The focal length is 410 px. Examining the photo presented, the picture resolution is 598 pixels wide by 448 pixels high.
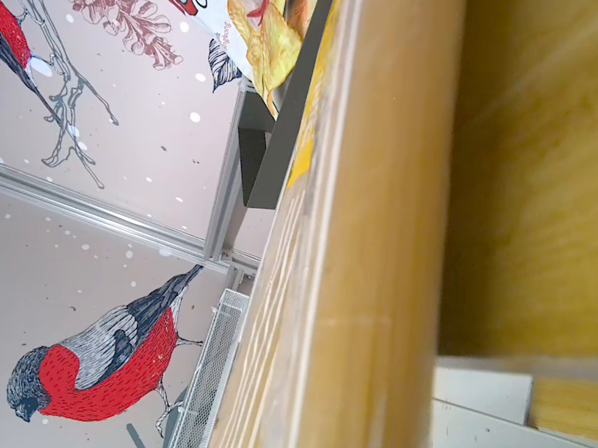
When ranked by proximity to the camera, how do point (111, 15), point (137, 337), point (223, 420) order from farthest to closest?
point (137, 337) > point (111, 15) > point (223, 420)

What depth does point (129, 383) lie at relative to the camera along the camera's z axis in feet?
2.444

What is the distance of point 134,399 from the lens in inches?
28.97

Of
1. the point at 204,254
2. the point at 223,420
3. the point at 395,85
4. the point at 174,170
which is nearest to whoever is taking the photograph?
the point at 395,85

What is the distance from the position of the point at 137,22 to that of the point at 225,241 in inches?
15.25

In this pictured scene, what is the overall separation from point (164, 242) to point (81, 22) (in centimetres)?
41.2

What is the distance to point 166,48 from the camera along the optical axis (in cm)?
56.1

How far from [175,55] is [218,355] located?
0.471 m

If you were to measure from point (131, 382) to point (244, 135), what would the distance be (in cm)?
49.7

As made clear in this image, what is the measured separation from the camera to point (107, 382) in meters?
0.737

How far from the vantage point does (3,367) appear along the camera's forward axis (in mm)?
701

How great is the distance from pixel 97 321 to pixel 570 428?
781mm

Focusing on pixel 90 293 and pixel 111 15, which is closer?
pixel 111 15

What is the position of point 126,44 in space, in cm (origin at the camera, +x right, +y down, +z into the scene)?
(-22.3, -21.5, 57.2)

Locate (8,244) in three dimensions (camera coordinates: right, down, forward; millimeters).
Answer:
(-548, 42, 796)

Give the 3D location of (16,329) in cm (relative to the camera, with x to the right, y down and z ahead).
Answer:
(-50.4, 18.1, 73.4)

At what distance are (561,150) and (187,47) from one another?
562 millimetres

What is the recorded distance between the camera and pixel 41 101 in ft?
2.245

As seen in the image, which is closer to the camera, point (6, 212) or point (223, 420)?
point (223, 420)

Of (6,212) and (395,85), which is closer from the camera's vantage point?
(395,85)

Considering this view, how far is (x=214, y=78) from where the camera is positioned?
57.8cm

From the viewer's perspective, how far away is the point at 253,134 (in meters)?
0.541

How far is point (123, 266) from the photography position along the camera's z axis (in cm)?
84.2
